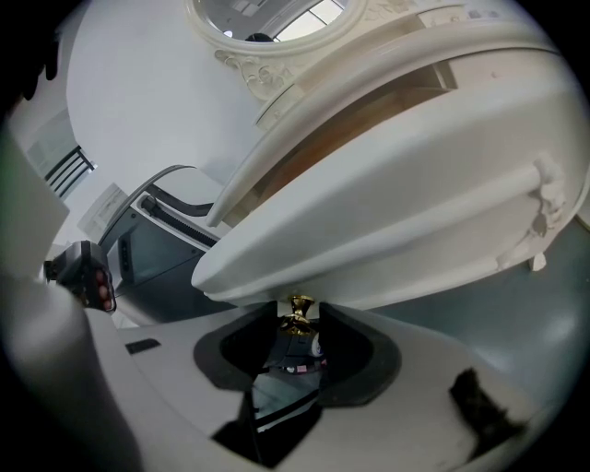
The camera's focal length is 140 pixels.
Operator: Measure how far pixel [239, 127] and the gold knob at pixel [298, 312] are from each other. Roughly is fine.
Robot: 708 mm.
